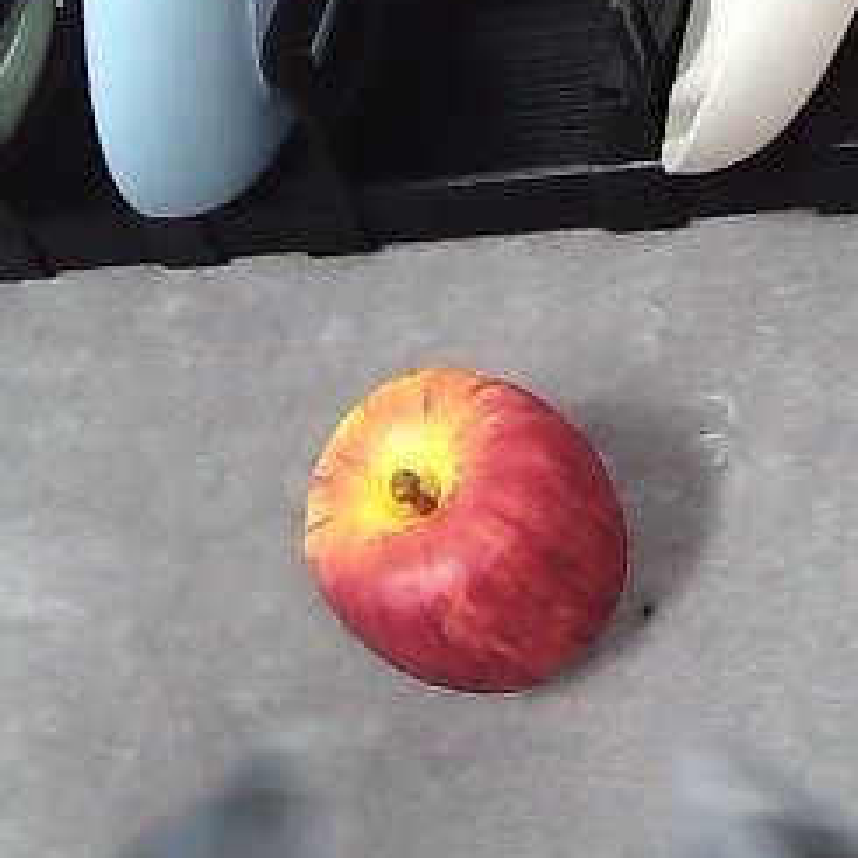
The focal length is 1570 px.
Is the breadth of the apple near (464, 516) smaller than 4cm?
No
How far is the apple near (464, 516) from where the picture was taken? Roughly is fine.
Approx. 0.33m
